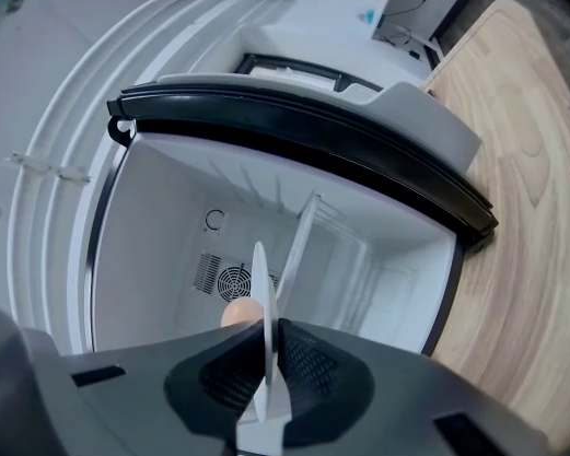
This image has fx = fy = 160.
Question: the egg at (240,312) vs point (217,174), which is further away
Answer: Point (217,174).

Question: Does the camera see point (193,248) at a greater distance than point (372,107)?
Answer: Yes.

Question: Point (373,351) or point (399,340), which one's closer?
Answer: Point (373,351).

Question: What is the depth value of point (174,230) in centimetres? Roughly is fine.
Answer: 28cm.

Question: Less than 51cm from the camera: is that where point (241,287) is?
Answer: Yes.

